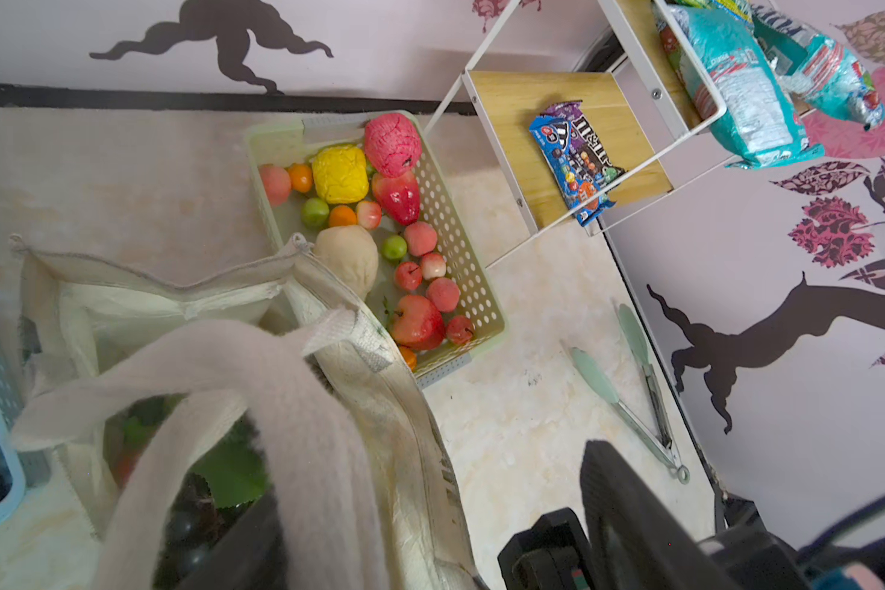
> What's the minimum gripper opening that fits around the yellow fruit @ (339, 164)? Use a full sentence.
The yellow fruit @ (339, 164) measures 6.1 cm across.
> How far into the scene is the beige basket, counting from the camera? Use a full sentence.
The estimated depth of the beige basket from the camera is 44.5 cm.
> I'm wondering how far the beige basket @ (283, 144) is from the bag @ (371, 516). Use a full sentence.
The bag @ (371, 516) and the beige basket @ (283, 144) sit about 43.2 cm from each other.
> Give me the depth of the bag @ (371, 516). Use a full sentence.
In camera coordinates, the bag @ (371, 516) has a depth of 7.5 cm.
